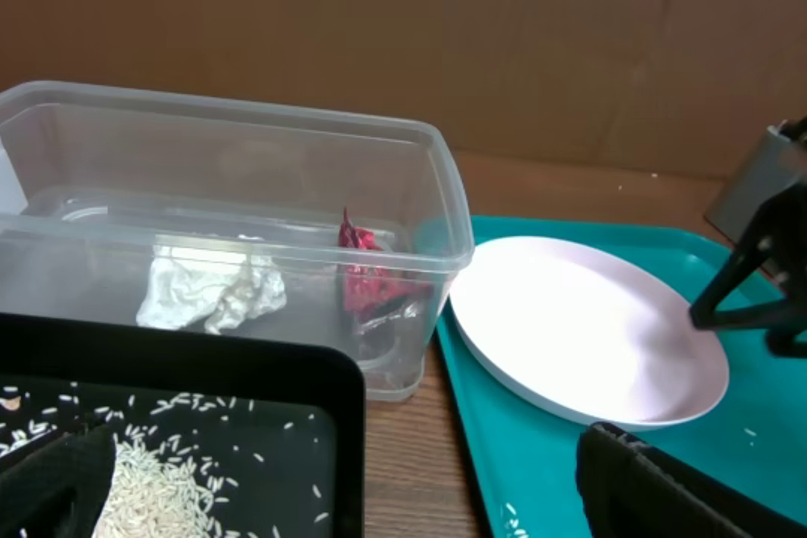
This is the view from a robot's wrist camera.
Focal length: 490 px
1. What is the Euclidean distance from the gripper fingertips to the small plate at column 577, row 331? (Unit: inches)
That's about 12.1 in.
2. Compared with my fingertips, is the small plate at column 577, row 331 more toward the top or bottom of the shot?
The small plate at column 577, row 331 is closer to the top edge than the fingertips.
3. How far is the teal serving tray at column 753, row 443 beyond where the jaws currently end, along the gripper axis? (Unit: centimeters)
About 14.8 cm, forward only.
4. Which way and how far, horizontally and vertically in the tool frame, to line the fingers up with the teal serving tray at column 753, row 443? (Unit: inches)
Go 9.8 in to the right and 6.0 in down.
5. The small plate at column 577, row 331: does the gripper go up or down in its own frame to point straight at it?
For pointing at the small plate at column 577, row 331, the required vertical shift in the gripper's frame is down.
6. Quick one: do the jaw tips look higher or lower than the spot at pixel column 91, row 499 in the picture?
The jaw tips are higher in the picture.
